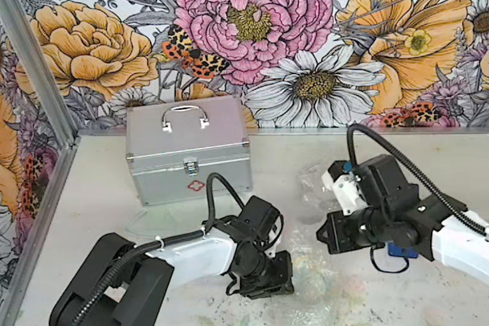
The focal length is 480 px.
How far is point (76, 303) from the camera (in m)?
0.520
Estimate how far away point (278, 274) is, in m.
0.855
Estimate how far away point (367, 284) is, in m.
0.967
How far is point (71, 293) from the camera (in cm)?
52.4
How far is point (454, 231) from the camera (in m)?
0.583
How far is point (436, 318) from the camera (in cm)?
91.8
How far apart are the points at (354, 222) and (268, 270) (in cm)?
18.6
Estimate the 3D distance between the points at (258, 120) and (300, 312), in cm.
57.4
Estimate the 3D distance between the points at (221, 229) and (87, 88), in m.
0.663
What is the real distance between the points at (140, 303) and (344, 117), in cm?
85.7
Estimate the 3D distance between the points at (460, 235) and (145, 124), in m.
0.695
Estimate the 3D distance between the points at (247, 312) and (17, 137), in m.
0.620
